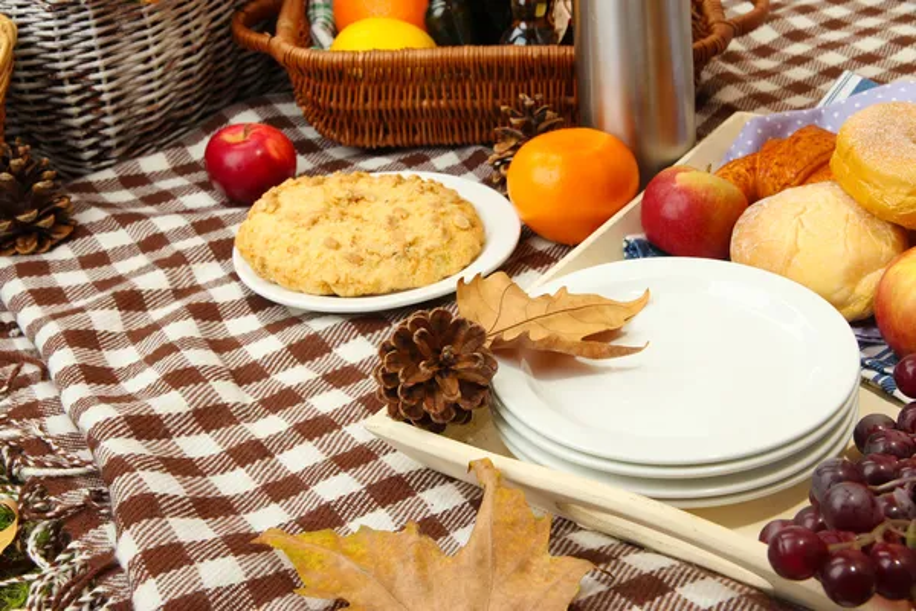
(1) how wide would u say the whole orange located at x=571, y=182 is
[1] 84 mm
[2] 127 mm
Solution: 1
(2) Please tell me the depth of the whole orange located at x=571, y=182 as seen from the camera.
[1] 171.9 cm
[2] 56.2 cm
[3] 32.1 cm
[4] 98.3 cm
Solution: 4
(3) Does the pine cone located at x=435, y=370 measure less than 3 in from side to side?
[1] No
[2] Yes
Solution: 2
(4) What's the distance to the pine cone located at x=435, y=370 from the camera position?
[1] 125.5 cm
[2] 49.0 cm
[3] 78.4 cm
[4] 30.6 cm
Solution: 3
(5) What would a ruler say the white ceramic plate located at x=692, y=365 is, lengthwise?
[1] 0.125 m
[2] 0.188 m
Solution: 2
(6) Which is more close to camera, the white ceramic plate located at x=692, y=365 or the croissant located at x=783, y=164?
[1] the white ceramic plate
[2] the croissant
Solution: 1
